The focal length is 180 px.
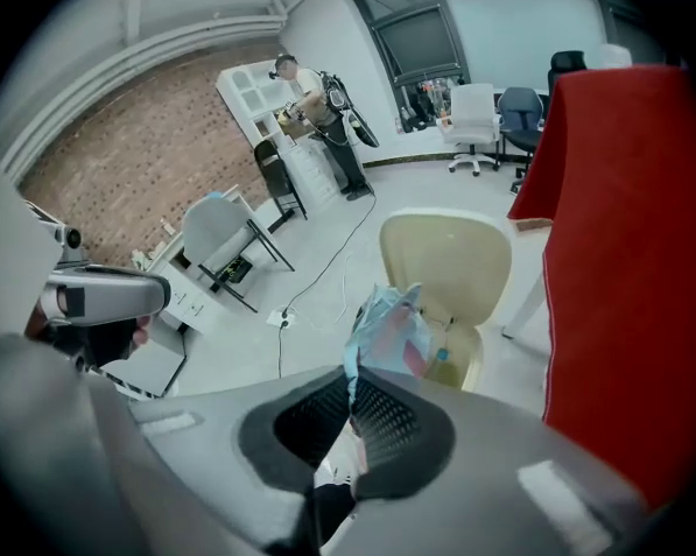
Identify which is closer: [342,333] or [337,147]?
[342,333]

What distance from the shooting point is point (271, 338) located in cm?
99.8

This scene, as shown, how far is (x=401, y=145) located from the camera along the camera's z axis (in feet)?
6.35

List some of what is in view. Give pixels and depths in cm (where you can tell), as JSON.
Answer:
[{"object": "trash", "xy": [389, 329]}, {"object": "bin", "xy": [445, 264], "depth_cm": 22.1}]

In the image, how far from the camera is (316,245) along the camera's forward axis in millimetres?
1482

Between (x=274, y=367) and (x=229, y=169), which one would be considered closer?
(x=274, y=367)

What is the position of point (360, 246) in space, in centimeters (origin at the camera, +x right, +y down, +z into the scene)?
(9.1, -22.4, 123.5)

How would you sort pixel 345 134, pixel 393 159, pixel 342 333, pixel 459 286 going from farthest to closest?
pixel 393 159 > pixel 345 134 > pixel 342 333 > pixel 459 286

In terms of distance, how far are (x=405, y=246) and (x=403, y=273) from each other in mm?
62

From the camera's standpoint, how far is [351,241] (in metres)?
1.32

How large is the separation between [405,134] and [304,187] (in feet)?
4.71

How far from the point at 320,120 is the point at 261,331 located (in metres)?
1.82

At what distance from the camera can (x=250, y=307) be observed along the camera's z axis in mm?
1181

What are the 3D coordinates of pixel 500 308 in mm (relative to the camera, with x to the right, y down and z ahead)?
(650, 127, 604)

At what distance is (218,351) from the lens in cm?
111.8

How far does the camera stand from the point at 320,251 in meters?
1.40

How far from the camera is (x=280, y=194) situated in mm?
1821

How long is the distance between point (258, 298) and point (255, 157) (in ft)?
5.28
